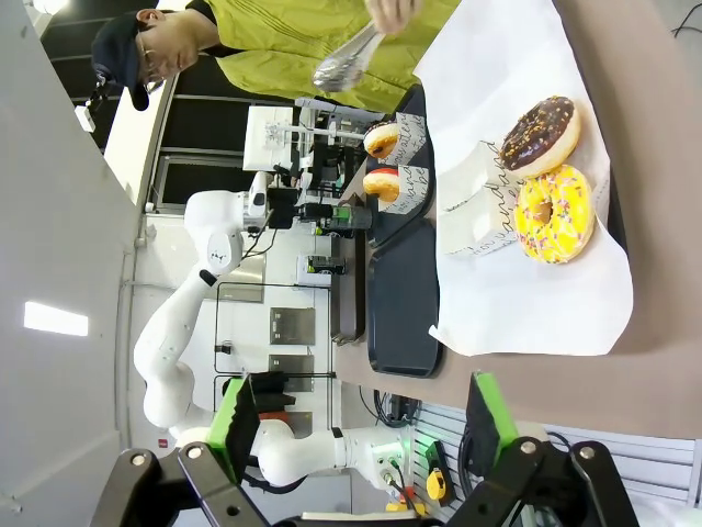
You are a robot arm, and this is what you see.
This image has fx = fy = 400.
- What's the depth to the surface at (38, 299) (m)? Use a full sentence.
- Seen from the camera, the surface at (38, 299) lies at a depth of 2.04 m.
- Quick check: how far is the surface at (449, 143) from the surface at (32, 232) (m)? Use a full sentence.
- The direct distance between the surface at (449, 143) and the surface at (32, 232) works out to 2.49 m.
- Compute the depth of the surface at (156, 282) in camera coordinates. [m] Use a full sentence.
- The surface at (156, 282) lies at roughly 3.91 m from the camera.
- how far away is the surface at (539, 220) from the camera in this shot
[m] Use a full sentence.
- As far as I can tell, the surface at (539, 220) is 0.34 m from the camera.
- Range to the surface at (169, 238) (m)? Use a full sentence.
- From where the picture was taken, the surface at (169, 238) is about 4.01 m away.
